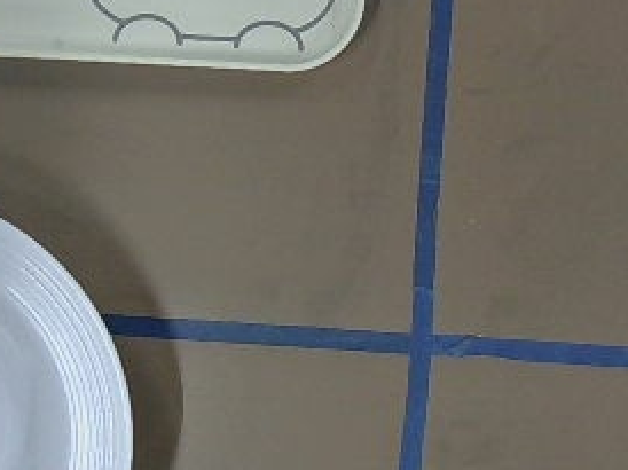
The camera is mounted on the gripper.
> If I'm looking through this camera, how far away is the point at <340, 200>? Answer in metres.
about 0.498 metres
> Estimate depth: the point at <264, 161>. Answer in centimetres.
about 49.8 centimetres
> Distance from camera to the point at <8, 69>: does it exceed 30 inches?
no
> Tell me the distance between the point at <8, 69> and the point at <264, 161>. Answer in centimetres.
about 12.6 centimetres
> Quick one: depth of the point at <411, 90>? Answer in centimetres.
about 49.4 centimetres
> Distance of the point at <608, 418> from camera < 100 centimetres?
yes
